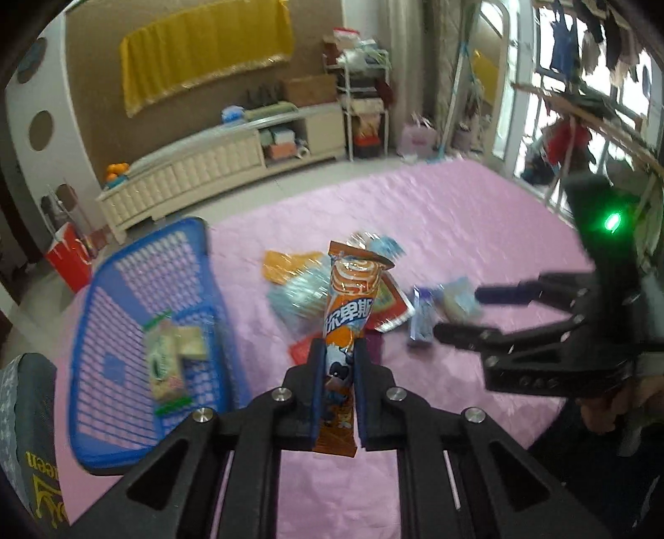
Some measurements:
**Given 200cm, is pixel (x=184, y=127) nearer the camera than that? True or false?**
true

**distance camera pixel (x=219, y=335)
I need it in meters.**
0.164m

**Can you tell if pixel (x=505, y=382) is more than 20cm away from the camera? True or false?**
false

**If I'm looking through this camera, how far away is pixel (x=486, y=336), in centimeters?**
12.7cm

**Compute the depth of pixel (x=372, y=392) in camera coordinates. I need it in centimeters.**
7.9cm

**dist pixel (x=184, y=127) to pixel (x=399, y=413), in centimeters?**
197.1cm

